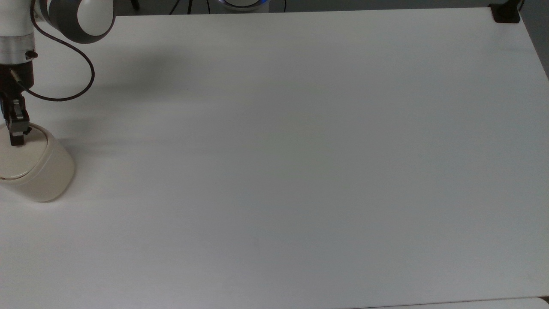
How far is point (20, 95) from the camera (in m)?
0.675
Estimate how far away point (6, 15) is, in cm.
59.4
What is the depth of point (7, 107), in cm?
68.2
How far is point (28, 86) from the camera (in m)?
0.683
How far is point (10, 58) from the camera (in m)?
0.628
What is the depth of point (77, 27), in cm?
61.2
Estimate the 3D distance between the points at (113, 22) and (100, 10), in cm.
4.4
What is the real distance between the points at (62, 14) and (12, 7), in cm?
7.5
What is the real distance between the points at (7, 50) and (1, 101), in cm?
10.8
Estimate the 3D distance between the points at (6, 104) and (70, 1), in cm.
23.9
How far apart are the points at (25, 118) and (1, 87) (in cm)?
6.2
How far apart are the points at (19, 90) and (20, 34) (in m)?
0.101
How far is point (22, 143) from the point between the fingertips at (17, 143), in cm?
1.1
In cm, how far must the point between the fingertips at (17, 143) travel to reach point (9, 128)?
5.9
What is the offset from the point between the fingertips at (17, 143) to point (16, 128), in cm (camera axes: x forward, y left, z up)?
-4.6, -2.9, 2.6
